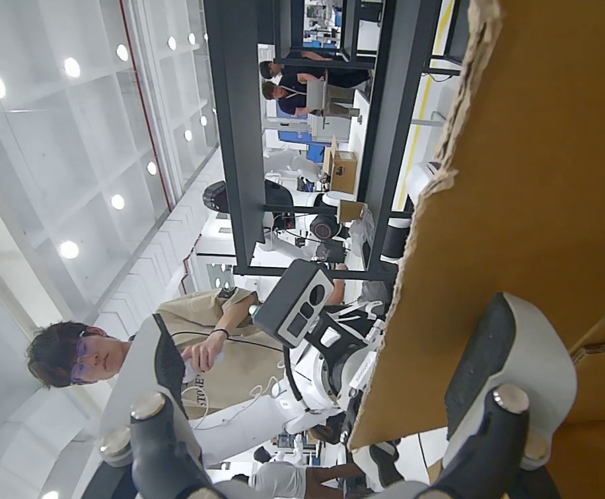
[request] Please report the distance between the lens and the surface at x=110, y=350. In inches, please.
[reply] About 38 inches.
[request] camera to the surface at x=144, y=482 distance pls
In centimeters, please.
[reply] About 6 centimeters.
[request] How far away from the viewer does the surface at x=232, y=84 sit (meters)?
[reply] About 0.62 meters.
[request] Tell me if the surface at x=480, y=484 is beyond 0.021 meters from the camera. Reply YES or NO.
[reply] YES.
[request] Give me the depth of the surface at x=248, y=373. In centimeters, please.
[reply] About 83 centimeters.
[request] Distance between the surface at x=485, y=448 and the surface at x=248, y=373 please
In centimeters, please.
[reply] About 85 centimeters.
